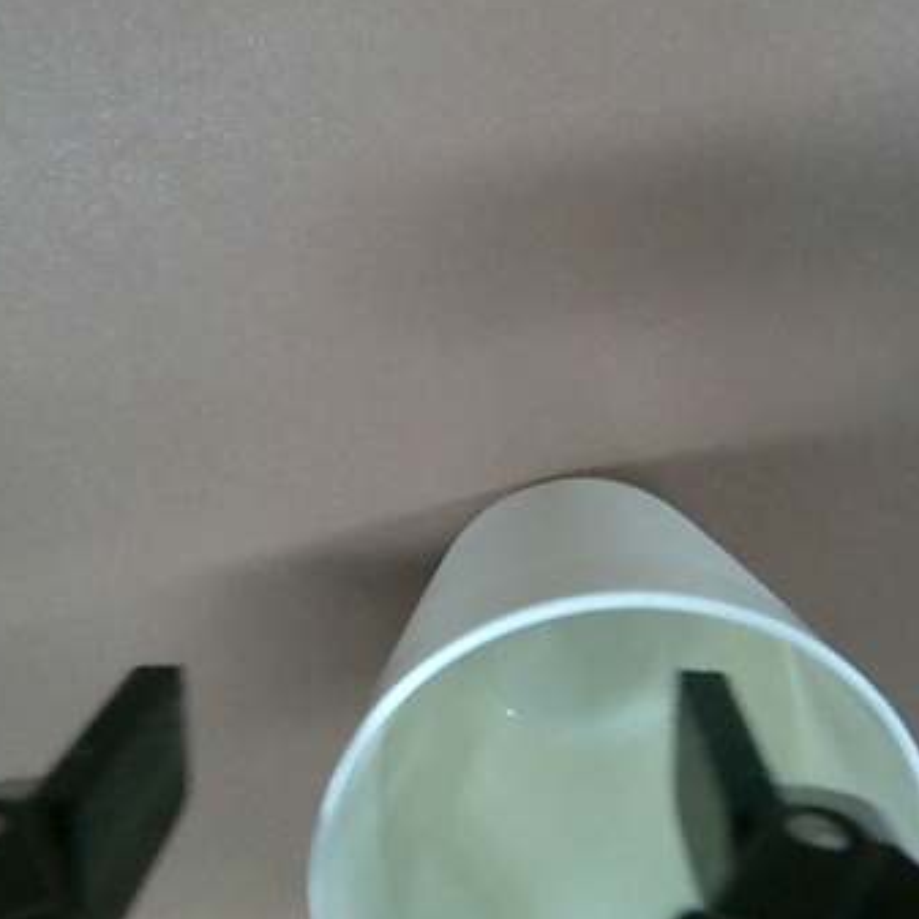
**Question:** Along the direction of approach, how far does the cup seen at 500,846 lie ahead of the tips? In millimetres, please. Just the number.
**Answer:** 11

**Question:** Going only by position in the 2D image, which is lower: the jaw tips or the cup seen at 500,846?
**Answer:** the cup seen at 500,846

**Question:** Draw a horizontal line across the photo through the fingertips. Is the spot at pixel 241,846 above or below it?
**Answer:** below

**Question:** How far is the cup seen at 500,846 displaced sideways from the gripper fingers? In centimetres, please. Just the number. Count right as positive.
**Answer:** 1.1

